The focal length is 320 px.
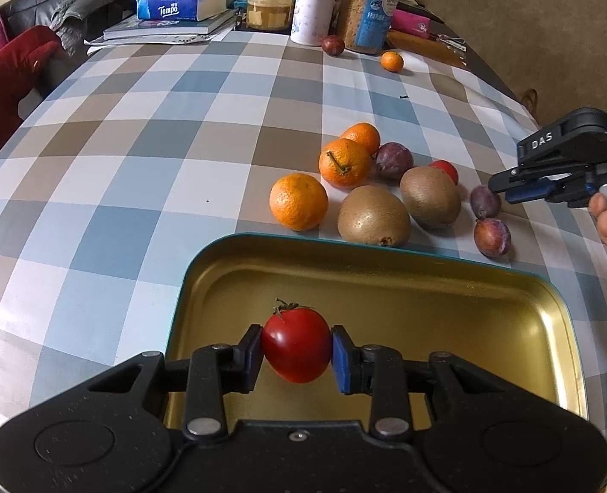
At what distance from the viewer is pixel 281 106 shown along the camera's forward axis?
0.343 meters

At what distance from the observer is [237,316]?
198 millimetres

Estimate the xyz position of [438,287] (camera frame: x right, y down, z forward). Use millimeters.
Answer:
(105, 31, 230)

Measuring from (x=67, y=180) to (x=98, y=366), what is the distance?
190 mm

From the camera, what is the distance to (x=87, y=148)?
27.1 centimetres

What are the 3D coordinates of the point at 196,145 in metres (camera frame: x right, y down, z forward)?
(-0.104, -0.099, 0.288)

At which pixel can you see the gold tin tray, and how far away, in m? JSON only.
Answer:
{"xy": [425, 287], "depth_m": 0.229}

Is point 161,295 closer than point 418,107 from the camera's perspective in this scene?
Yes

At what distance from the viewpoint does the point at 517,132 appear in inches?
17.04

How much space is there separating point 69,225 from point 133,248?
2.90 inches

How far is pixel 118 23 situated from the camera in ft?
1.532

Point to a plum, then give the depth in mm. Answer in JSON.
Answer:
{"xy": [484, 201], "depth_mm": 268}

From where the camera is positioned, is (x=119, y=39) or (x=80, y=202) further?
(x=119, y=39)

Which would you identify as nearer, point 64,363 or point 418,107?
point 64,363

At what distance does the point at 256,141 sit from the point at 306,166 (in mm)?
59

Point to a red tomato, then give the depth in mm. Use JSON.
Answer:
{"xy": [295, 349], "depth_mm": 131}

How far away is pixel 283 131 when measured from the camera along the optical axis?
1.035ft

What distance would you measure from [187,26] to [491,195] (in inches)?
21.75

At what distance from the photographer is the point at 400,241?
0.209 meters

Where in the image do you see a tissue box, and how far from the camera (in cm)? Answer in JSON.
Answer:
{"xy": [177, 5], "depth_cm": 43.6}

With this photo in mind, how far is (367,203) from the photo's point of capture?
8.33 inches
